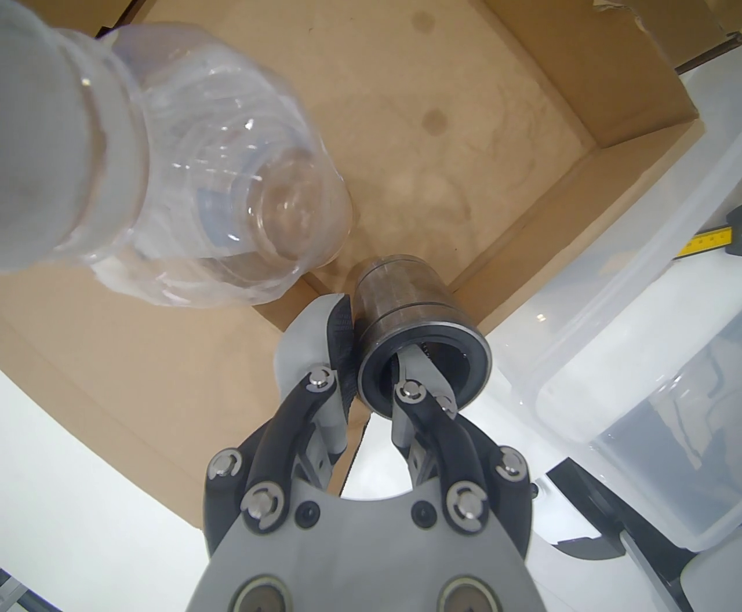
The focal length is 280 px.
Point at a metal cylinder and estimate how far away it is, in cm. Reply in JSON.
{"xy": [403, 305], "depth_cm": 11.6}
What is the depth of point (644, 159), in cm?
12.4
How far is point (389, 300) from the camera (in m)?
0.123
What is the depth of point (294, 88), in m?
0.168
